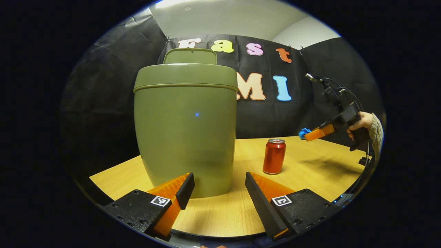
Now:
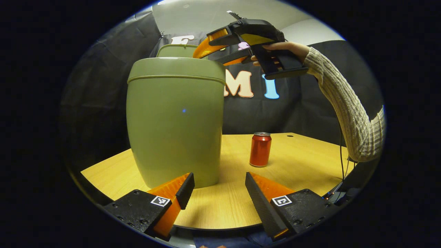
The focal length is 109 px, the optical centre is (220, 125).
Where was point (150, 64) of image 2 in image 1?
[156, 72]
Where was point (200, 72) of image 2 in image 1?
[209, 79]
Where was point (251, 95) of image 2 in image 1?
[263, 97]
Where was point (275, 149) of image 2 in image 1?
[289, 155]
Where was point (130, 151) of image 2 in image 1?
[139, 157]
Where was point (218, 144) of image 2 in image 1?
[231, 151]
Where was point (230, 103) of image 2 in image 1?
[242, 106]
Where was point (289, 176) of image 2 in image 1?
[302, 184]
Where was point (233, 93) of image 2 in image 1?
[245, 97]
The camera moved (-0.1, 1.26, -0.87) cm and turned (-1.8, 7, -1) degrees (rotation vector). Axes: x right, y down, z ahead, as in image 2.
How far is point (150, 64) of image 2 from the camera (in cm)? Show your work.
Same point in image 1: (156, 72)
Lens distortion: too large to triangulate
Estimated depth ~ 12.6 cm
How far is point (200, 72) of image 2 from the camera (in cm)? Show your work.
Same point in image 1: (209, 79)
Lens distortion: too large to triangulate
Estimated depth ~ 15.9 cm
